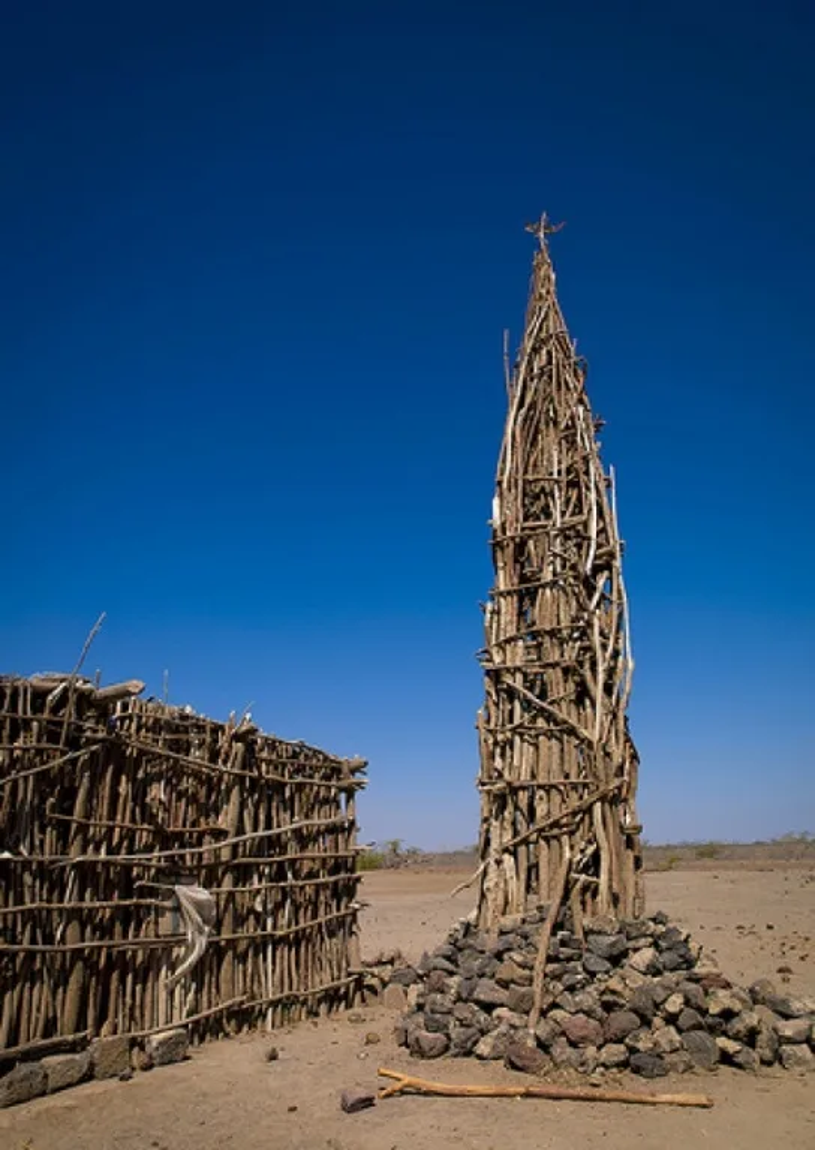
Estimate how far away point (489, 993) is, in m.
8.148
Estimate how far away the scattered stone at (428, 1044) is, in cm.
801.6
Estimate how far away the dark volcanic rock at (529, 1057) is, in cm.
747.7
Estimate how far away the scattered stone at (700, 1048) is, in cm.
739.8
